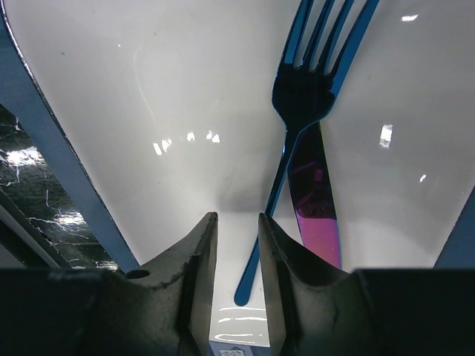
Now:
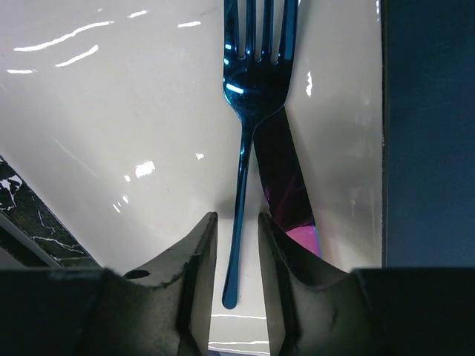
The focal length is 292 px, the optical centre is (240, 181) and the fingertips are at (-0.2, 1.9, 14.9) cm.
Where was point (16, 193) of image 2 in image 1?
[25, 168]
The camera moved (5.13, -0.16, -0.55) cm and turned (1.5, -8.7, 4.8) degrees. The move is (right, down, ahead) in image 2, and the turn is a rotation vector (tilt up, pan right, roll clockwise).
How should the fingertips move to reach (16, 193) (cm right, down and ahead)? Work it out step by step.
Same point in image 1: (25, 168)
Lens distortion: small
Without the rotation = (25, 168) rotated by (-1.5, 8.7, -4.8) degrees = (87, 191)
Disparity in x = 87 − 16 = 71 px
Pixels from centre = 87 − 240 = -153 px
Depth = (focal length × move right − pixels from centre × move ahead) ÷ disparity = (292 × 5.13 − (-153) × (-0.55)) ÷ 71 = (1497.96 − 84.15) ÷ 71 = 1413.81 ÷ 71 = 19.9 cm
Right of the camera ≈ -15.5 cm
Down from the camera ≈ 0.9 cm
Offset = (right, down, depth) − fingertips = (-15.5, 0.9, 19.9) − (-0.2, 1.9, 14.9) = (-15.3, -1.0, 5.0) cm
Would the fingertips close on that exact spot? no
